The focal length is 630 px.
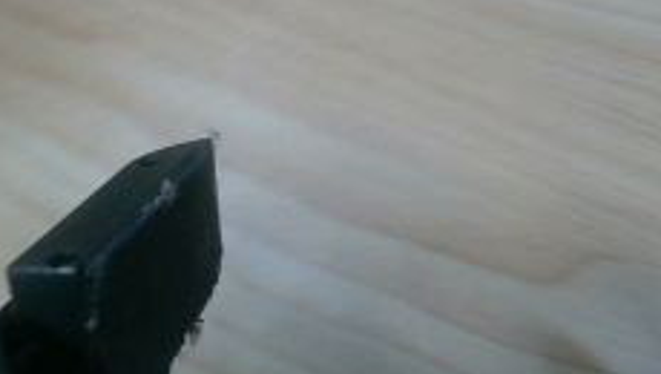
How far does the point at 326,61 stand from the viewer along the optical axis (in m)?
0.157

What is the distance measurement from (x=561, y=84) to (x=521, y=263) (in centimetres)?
5.3

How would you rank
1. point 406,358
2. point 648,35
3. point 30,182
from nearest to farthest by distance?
point 406,358
point 30,182
point 648,35

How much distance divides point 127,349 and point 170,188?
20mm

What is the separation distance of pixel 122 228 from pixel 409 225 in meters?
0.071

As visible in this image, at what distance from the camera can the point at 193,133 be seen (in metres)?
0.146

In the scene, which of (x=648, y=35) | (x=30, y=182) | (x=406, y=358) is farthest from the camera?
(x=648, y=35)

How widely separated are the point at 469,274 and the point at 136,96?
0.288 ft

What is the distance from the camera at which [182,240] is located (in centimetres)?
8.5

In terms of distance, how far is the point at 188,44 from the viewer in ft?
0.529

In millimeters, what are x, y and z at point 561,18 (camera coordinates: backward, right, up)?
(-166, 65, 47)

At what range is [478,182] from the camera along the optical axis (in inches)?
5.37

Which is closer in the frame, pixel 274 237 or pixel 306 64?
pixel 274 237

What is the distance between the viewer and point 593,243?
12.7cm

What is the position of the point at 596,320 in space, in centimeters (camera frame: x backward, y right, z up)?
(-11.8, 5.2, -2.6)

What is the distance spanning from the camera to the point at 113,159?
0.466 feet

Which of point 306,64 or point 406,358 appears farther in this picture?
point 306,64

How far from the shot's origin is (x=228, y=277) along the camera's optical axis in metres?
0.125

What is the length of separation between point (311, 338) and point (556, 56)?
9.7cm

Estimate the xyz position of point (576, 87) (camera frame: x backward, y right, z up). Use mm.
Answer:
(-152, 62, 25)

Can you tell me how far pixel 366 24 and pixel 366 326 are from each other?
0.083 metres

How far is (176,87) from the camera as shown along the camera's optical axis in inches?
6.03

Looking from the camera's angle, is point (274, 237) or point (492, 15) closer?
point (274, 237)
